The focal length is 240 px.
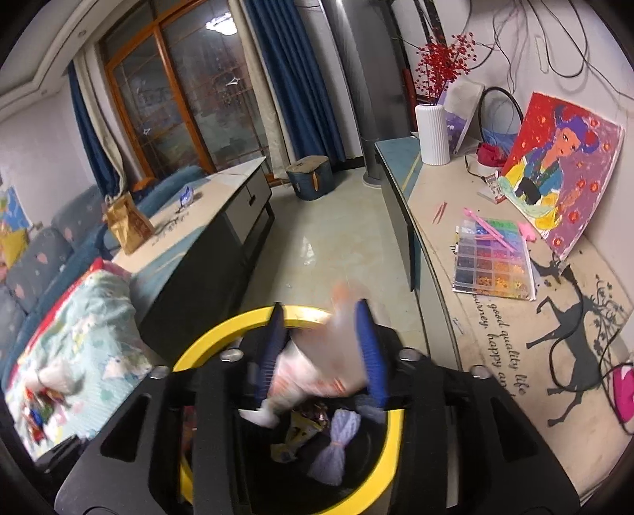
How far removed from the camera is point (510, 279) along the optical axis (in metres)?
0.287

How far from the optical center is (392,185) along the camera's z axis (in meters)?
0.702

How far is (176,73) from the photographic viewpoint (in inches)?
62.17

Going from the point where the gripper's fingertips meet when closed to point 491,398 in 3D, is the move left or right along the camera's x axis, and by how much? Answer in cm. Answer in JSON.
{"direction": "right", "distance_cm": 5.3}

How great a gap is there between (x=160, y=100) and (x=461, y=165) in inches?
104.99

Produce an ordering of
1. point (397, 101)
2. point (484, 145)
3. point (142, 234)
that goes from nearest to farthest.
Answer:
point (484, 145), point (142, 234), point (397, 101)

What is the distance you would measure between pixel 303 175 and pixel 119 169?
2.066 metres

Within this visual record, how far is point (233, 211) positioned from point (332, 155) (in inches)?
41.63

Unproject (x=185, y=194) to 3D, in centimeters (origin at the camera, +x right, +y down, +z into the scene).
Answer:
(-68.5, -30.3, 112.0)

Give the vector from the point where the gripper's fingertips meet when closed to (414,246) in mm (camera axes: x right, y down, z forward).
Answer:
(234, -52, 428)

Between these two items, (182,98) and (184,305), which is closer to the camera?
(184,305)

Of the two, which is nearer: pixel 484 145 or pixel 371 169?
pixel 484 145

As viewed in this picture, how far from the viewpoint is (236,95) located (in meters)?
1.828

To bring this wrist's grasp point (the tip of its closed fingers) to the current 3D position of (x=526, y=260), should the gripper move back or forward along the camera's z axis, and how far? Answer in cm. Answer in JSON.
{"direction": "forward", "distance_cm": 16.9}

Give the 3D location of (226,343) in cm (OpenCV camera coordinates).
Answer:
(-11.5, 11.5, 28.1)

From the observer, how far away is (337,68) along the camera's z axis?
1.446 m

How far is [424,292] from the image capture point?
1.698ft

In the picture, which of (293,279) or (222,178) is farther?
(222,178)

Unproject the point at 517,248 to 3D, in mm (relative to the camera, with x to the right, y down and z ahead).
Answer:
(350, -7, 320)

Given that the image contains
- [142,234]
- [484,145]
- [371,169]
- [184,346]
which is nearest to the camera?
[484,145]

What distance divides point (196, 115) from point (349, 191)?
1724 mm

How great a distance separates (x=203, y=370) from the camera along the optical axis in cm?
6.8

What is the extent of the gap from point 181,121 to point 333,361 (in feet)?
8.733

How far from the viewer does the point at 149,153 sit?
2.128 meters

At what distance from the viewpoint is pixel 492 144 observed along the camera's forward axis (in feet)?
1.870

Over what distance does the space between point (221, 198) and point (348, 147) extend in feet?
4.026

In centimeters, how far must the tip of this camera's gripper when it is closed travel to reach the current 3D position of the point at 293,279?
99.4
